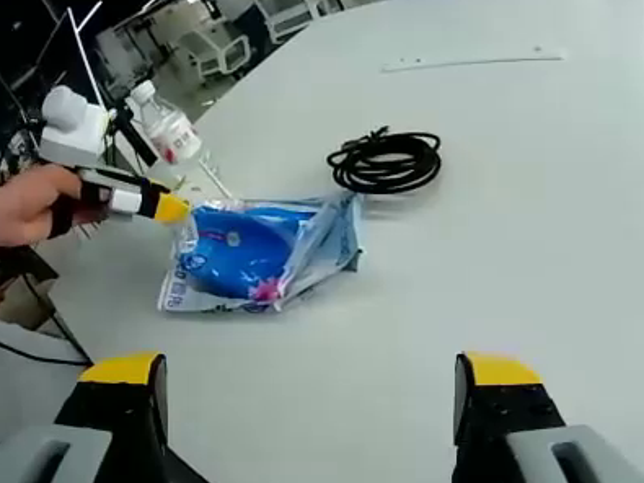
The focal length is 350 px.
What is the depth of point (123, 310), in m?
0.360
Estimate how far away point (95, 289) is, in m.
0.426
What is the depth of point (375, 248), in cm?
27.5
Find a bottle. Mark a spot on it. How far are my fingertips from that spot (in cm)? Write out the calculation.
Where the fingertips would meet: at (329, 345), depth ≈ 12.8 cm
Bottle: at (172, 132), depth ≈ 41.4 cm
Ahead = object depth - fingertip depth = 41.4 - 12.8 = 28.6 cm
Right of the fingertips ≈ -17.6 cm
Down from the fingertips ≈ -14.6 cm
Straight-line distance = √(ahead² + right² + down²) = √(28.6² + (-17.6)² + (-14.6)²) = 36.6 cm
